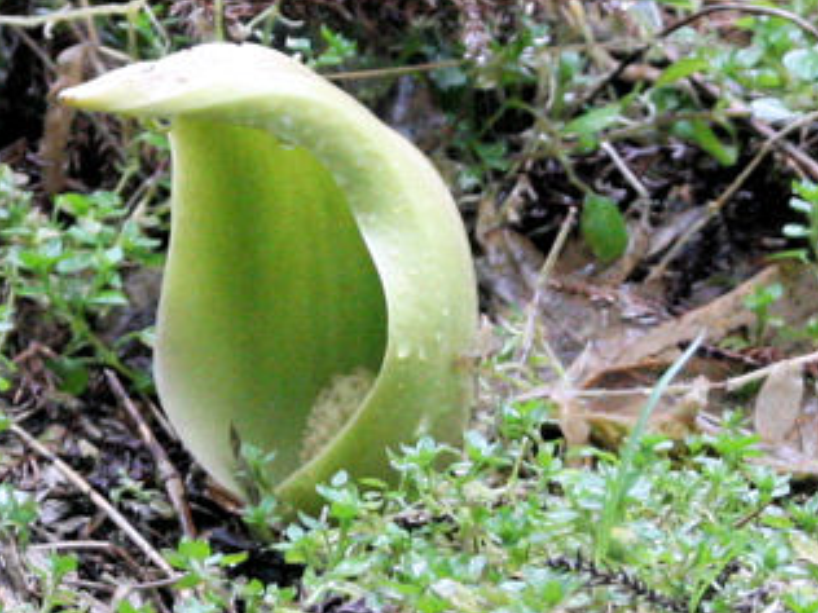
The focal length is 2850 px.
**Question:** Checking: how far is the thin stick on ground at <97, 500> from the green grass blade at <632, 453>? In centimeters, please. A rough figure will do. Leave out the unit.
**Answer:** 18

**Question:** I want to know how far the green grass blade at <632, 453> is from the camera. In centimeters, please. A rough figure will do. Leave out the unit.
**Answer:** 71

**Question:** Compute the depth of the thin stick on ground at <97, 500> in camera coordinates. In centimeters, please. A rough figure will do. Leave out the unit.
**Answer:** 82

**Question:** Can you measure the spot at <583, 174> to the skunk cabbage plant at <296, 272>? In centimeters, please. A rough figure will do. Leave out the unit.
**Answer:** 17

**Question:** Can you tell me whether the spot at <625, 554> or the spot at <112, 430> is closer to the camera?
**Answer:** spot at <625, 554>

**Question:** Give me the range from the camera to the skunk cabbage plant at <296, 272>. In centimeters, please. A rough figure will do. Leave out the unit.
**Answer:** 82

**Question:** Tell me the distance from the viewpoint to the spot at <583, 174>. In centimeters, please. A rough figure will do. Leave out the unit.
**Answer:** 96

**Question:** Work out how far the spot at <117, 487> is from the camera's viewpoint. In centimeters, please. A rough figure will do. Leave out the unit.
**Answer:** 83

